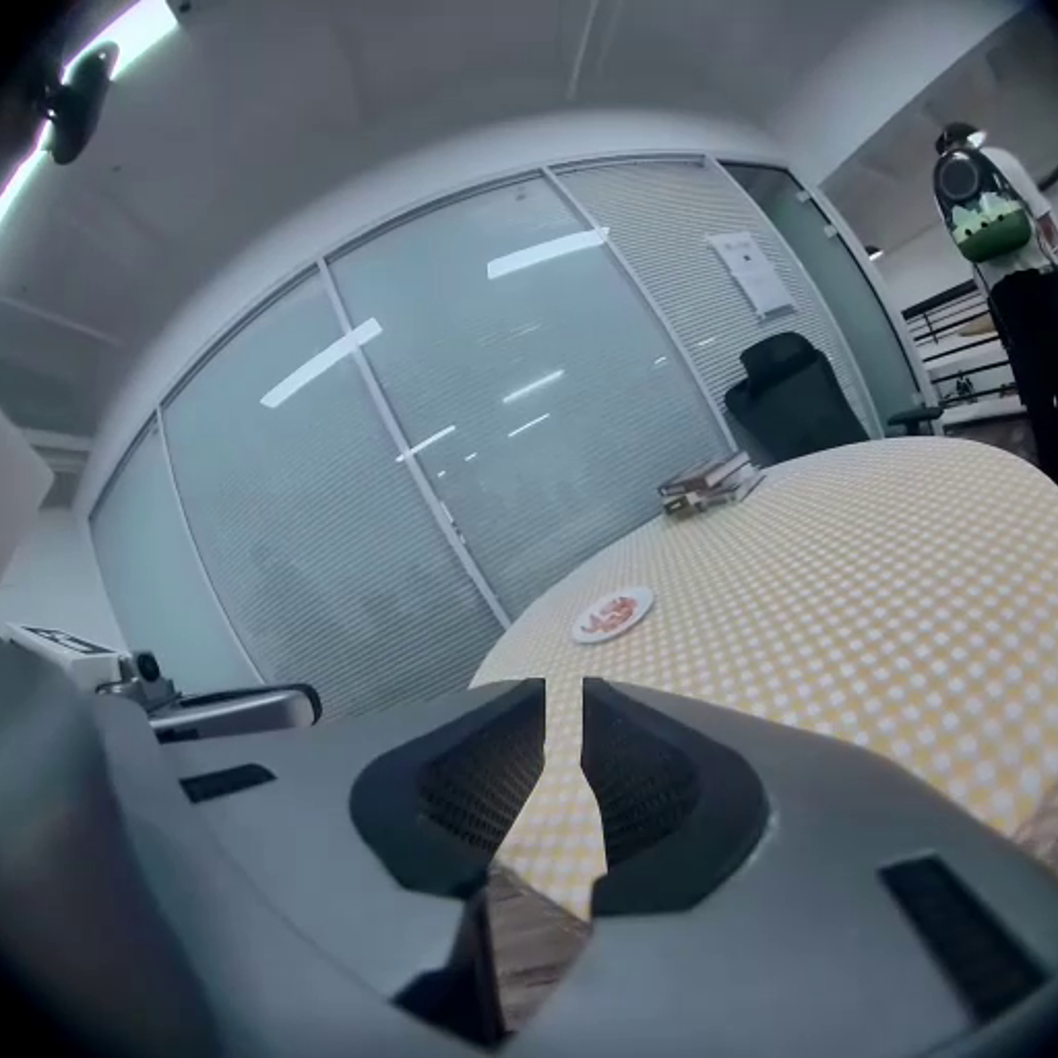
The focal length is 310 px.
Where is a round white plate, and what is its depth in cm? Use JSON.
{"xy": [616, 612], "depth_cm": 50.8}
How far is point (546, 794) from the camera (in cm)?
23.2
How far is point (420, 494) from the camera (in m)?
1.009
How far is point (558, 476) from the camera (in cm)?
106.7
